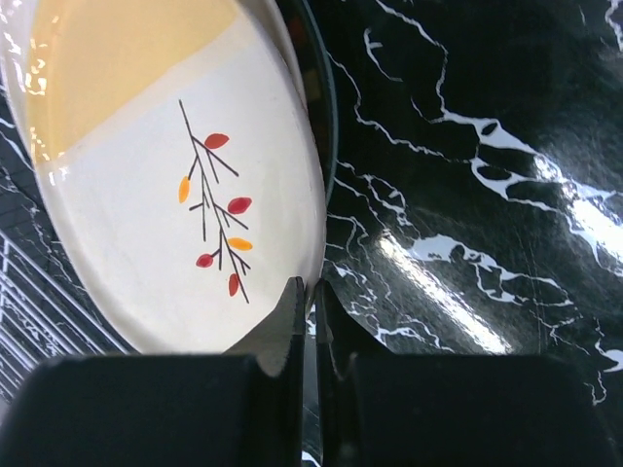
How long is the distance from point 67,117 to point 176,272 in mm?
113

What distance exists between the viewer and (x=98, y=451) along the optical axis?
29 mm

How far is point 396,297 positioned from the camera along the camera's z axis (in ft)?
0.71

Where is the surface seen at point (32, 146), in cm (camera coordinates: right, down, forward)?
(-17.8, -5.8, 23.8)

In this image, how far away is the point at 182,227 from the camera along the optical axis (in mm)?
203

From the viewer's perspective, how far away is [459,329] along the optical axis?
20.8 cm

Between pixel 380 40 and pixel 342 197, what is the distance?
0.08 metres

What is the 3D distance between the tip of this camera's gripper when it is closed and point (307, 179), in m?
0.04

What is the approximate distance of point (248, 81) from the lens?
0.505ft

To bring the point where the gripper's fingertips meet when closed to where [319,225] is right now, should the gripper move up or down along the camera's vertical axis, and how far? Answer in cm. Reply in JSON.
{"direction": "up", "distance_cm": 2.4}

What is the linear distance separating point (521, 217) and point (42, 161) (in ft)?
0.92

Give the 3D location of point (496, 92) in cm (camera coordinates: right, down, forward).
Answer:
(7.7, -6.1, 16.0)

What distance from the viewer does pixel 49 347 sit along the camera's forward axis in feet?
1.49

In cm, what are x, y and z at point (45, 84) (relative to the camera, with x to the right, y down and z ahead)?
(-15.6, -8.9, 21.7)

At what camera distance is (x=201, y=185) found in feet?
0.62

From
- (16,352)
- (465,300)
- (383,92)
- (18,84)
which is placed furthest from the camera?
(16,352)

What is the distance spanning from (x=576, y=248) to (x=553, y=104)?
64 millimetres

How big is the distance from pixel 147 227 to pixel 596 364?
0.24 metres

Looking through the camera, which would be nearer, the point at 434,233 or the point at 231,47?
the point at 231,47

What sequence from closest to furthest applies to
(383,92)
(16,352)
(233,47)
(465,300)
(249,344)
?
(249,344) < (233,47) < (383,92) < (465,300) < (16,352)

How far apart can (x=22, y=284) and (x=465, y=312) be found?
464 mm

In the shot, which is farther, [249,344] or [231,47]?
[231,47]

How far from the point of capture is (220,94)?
163 mm

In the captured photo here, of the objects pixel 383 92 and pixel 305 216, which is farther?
pixel 383 92

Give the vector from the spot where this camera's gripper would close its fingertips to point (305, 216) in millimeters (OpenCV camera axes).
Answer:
(-2, -28, 6)

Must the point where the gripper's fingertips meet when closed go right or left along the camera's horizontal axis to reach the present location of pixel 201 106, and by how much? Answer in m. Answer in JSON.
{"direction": "left", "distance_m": 0.049}

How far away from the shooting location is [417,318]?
8.54 inches
